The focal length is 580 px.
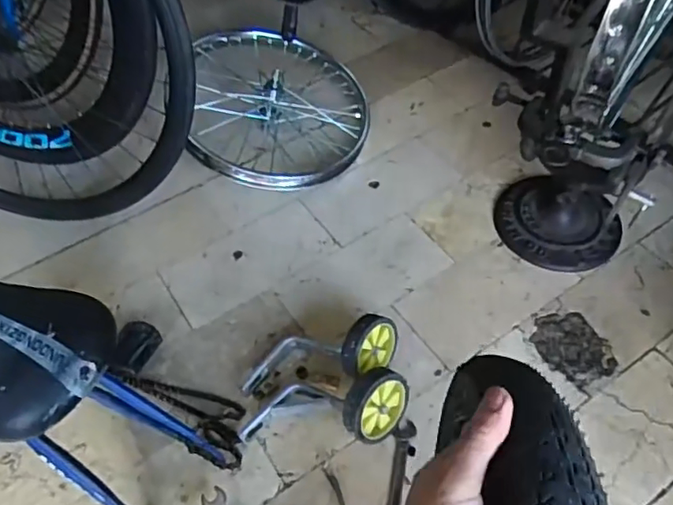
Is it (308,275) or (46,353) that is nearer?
(46,353)

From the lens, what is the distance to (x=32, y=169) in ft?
3.509

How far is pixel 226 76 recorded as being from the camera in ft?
3.969

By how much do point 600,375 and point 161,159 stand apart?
2.606 feet

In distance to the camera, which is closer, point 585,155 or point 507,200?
point 585,155

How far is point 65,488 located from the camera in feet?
2.692

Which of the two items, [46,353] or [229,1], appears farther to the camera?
[229,1]

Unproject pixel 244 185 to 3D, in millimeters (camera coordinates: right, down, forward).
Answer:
(-181, -132, 1135)

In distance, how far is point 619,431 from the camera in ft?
2.766

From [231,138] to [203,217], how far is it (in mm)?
159

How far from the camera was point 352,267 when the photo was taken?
3.378ft

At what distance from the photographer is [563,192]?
0.984m

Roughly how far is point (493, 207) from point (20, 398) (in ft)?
2.819

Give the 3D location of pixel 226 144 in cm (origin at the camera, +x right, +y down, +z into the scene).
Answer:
(-20.6, -20.2, 108.9)

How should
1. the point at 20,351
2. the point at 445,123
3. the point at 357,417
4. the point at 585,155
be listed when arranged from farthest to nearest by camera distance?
1. the point at 445,123
2. the point at 357,417
3. the point at 585,155
4. the point at 20,351

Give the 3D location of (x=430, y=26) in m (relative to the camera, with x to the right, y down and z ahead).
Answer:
(0.221, -0.531, 1.364)

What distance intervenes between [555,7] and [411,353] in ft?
1.765

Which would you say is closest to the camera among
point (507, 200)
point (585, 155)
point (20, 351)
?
point (20, 351)

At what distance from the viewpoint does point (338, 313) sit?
97.4 cm

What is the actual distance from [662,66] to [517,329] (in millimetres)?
721

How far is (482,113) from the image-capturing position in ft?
4.156

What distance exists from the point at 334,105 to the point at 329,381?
0.613 m

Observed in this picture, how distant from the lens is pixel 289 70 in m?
1.267
